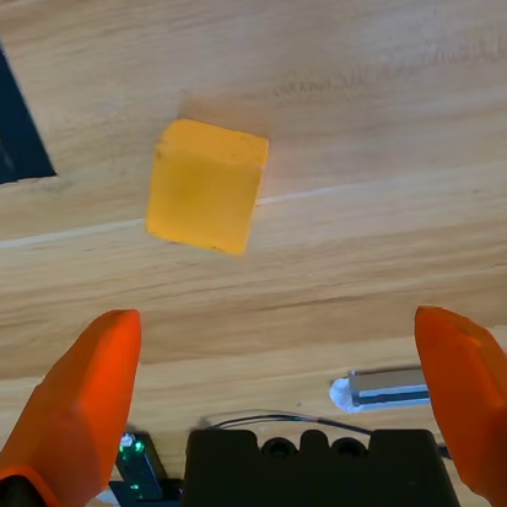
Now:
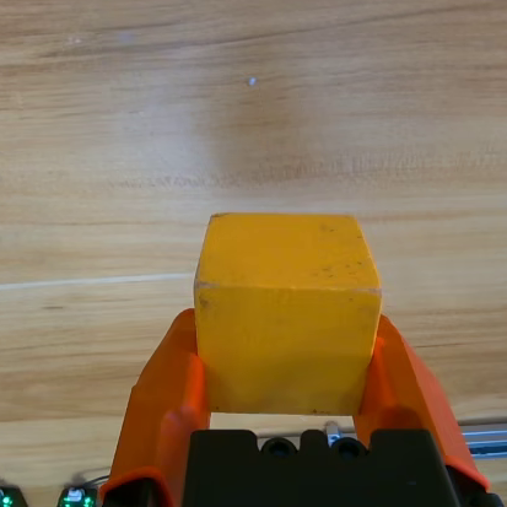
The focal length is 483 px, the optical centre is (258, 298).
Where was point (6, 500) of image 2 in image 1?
[138, 444]
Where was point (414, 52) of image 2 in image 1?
out of view
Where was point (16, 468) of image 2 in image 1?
[146, 413]
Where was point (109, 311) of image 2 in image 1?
hidden
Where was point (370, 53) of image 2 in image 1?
out of view
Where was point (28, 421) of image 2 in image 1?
[156, 364]
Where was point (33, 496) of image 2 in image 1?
[162, 442]
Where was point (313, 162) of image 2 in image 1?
[451, 46]
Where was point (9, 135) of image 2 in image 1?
[132, 57]
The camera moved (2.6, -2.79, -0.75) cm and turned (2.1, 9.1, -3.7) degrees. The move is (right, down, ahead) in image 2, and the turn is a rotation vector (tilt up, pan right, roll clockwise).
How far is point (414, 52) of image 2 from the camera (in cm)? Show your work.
Match in image 1: out of view, so can't triangulate
Depth ~ 17.9 cm
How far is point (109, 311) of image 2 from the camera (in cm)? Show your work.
Match in image 1: hidden, so can't triangulate
Depth ~ 23.9 cm
